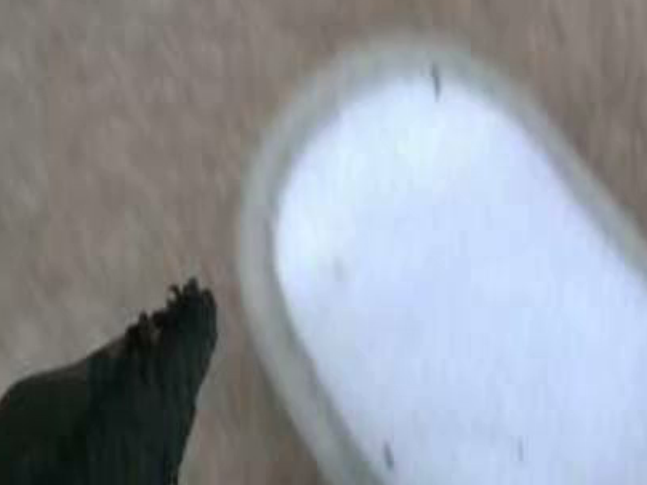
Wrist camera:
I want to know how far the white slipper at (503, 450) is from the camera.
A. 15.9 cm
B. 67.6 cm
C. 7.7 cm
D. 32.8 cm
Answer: A
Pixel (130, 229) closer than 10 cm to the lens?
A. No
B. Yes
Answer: A
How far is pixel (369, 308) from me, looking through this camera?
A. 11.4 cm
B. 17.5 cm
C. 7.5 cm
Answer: B
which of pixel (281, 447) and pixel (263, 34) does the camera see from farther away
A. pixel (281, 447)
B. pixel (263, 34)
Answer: B
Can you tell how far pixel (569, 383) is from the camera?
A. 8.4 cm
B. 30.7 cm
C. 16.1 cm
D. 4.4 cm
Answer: C
